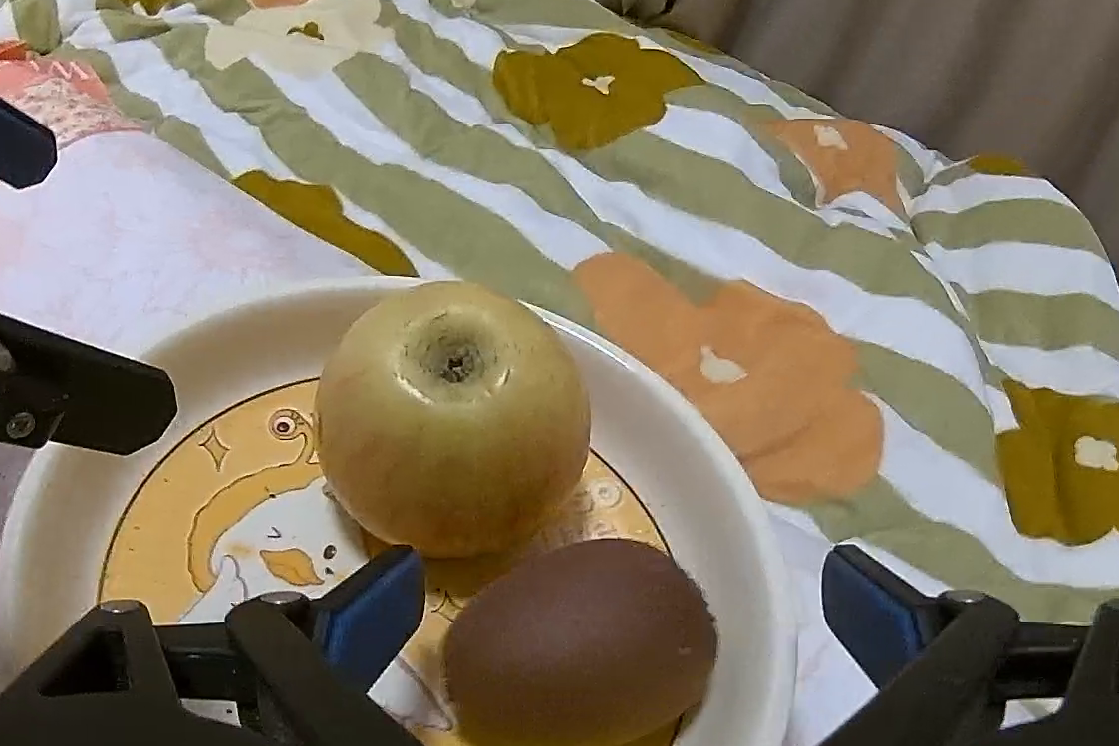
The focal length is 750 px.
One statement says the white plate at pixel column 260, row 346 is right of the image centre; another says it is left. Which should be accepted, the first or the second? the second
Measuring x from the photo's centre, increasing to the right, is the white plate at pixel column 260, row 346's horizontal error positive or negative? negative
